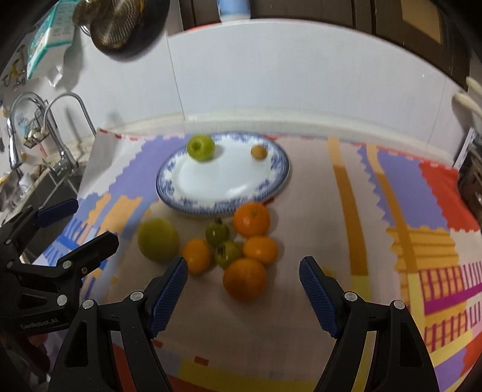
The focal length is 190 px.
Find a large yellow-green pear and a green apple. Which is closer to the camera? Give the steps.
Large yellow-green pear: pixel (158, 243), depth ≈ 17.5 cm
Green apple: pixel (201, 147), depth ≈ 29.4 cm
Compare the depths: 17.5 < 29.4
Closer: large yellow-green pear
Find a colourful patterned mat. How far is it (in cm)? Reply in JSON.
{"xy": [392, 211], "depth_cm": 21.6}
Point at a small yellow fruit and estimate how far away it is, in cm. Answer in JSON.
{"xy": [258, 152], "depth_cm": 29.8}
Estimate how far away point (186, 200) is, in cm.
25.1
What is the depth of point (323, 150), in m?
0.315
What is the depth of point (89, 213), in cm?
26.9
